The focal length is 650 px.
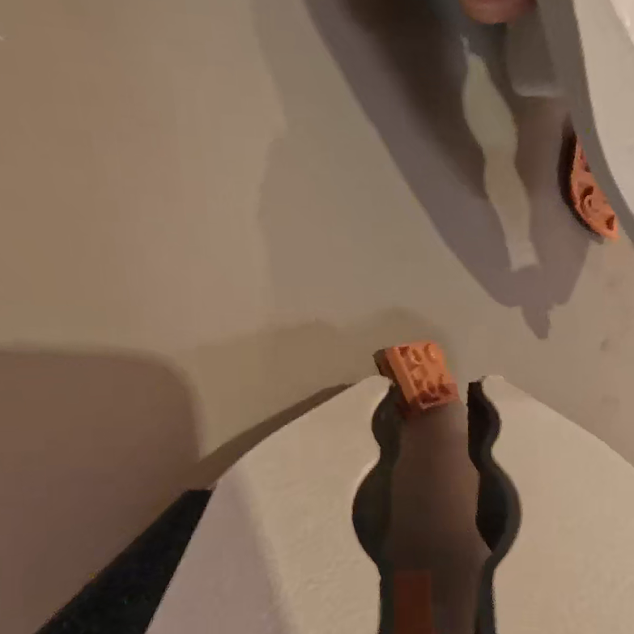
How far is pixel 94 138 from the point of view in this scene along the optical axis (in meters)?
0.166

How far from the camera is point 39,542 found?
0.426 ft

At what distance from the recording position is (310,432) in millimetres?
107

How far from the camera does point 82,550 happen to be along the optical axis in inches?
5.13

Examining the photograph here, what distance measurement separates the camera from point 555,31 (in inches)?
4.56

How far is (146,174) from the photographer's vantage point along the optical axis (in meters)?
0.165

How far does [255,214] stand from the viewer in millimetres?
166

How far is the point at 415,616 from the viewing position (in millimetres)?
130
